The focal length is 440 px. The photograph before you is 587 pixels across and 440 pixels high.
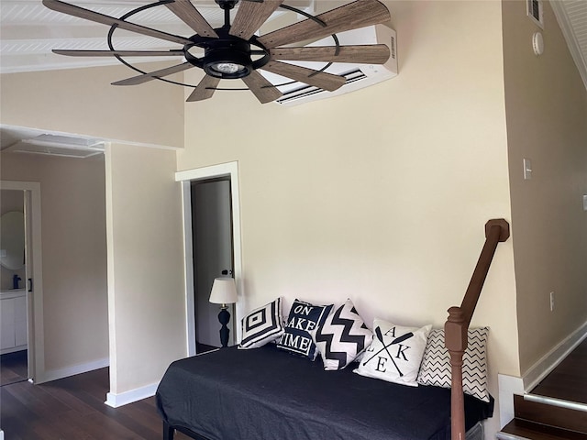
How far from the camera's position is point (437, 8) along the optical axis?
271 cm

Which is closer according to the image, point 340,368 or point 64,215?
point 340,368

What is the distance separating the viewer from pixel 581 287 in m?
3.61

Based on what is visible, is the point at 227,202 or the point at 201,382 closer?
the point at 201,382

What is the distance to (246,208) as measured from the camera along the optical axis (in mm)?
3938

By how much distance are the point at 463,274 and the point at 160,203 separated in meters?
3.01

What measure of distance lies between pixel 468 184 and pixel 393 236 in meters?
0.59

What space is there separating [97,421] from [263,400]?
1997 millimetres

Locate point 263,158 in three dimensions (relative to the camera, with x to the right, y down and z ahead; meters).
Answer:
(-0.26, -0.53, 3.78)

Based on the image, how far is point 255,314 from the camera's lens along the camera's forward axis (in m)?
3.53

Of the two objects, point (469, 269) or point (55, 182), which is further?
point (55, 182)

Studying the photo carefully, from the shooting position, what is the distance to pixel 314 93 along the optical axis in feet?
10.1

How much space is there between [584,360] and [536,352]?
577 millimetres

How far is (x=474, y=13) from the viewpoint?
2543 millimetres

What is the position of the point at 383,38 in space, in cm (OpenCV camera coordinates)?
(56, -112, 270)

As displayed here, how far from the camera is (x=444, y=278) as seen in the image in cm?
271

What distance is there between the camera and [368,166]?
121 inches

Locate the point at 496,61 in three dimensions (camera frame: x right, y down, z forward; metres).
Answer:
(1.14, -0.89, 2.46)

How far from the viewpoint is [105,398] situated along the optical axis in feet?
13.8

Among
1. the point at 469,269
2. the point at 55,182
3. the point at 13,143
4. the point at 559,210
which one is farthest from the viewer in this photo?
the point at 55,182

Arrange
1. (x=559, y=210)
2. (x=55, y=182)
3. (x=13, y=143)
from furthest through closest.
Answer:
(x=55, y=182) → (x=13, y=143) → (x=559, y=210)

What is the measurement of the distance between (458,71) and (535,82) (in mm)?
636

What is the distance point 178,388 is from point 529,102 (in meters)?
2.98
